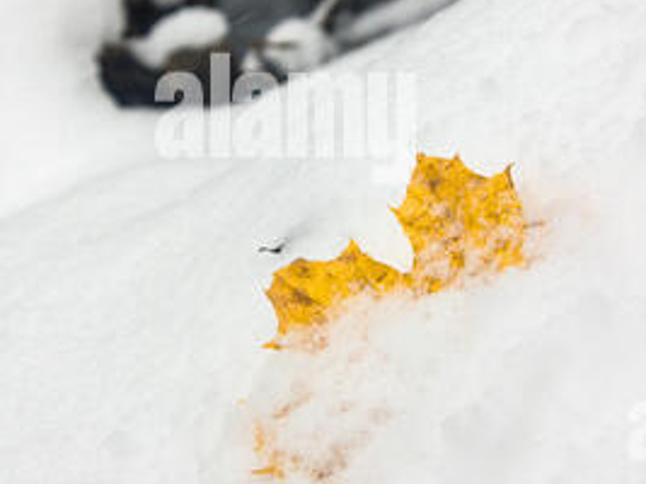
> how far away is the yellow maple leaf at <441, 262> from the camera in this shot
359 millimetres
